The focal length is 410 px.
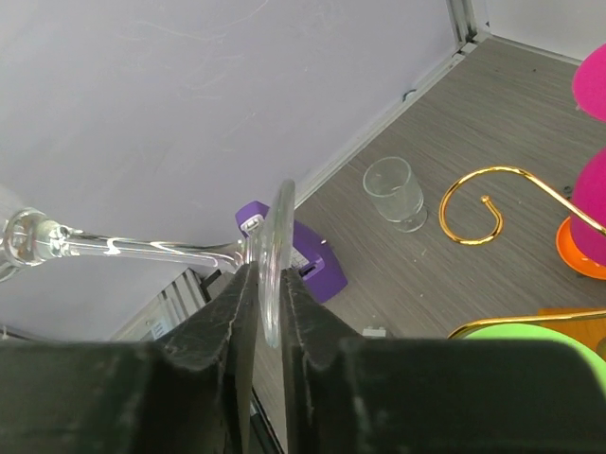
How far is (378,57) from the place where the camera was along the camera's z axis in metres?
0.768

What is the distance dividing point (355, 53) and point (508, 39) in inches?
10.87

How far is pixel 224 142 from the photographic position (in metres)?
0.714

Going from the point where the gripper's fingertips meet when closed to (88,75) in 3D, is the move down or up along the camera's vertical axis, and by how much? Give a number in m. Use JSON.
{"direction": "up", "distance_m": 0.229}

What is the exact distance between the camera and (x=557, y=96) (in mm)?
643

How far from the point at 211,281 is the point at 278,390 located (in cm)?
27.4

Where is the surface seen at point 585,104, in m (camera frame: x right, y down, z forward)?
(0.161, -0.070, 0.243)

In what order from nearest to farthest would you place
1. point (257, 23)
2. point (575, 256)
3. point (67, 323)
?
point (575, 256)
point (257, 23)
point (67, 323)

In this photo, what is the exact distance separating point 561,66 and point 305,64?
404mm

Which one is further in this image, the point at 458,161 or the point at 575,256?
the point at 458,161

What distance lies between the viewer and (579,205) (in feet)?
1.077

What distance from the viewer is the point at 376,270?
2.098 ft

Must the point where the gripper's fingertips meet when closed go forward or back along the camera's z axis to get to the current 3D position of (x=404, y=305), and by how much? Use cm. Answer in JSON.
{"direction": "forward", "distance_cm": 44.2}

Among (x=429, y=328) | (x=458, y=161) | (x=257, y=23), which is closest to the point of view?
(x=429, y=328)

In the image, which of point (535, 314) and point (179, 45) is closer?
point (535, 314)

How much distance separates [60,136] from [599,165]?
2.087 ft

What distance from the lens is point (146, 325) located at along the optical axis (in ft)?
2.683

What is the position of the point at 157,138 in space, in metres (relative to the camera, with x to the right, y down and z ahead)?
(-0.237, -0.144, 0.651)

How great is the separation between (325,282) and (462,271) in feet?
0.636

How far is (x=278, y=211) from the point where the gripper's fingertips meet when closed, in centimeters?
2.6

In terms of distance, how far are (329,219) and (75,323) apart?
547mm

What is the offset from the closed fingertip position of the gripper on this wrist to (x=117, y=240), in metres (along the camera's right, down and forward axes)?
(-0.068, -0.011, 0.025)

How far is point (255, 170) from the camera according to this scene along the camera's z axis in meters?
0.783

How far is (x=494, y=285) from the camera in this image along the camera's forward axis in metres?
0.549

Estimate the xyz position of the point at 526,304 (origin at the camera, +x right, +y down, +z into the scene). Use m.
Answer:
(0.275, 0.095, 0.521)

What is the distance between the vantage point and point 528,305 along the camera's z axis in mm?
519

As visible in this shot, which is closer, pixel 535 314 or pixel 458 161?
pixel 535 314
